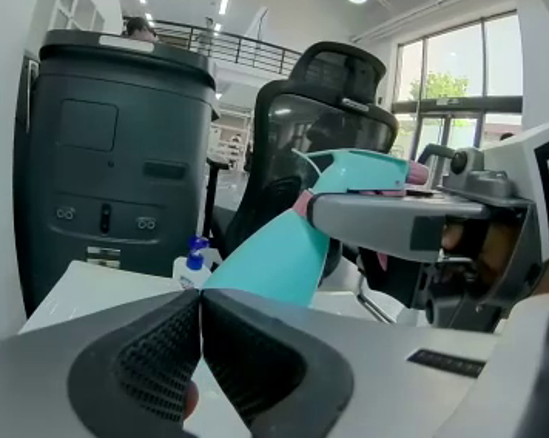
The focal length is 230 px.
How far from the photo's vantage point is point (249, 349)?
3.40 inches

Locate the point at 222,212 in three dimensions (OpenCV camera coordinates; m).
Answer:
(-0.225, -0.028, 1.021)

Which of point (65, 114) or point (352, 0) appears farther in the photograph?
point (352, 0)

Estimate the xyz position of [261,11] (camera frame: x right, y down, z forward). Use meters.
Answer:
(0.046, -5.214, 4.628)

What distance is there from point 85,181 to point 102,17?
95.63 inches

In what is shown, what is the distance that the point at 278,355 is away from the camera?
3.02 inches

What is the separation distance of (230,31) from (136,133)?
254.52 inches

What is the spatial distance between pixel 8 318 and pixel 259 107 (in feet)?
2.913

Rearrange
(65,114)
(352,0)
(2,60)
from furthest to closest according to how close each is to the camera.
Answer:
1. (352,0)
2. (65,114)
3. (2,60)

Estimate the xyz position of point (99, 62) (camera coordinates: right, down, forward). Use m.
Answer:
(-0.392, -0.369, 0.359)

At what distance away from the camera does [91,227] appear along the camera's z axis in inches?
19.48

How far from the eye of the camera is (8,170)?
269mm

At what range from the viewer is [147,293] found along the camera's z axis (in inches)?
16.09

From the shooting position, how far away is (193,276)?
381 millimetres

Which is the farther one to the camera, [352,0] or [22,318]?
[352,0]

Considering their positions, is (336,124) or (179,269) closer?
(179,269)

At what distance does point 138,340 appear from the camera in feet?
0.209

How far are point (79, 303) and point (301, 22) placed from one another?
7.178 meters

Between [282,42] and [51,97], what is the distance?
22.156ft

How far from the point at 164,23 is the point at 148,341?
6.828m

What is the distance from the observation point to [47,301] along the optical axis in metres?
0.271

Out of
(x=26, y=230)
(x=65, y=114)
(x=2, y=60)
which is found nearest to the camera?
(x=2, y=60)

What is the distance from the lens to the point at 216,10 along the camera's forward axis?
170.35 inches
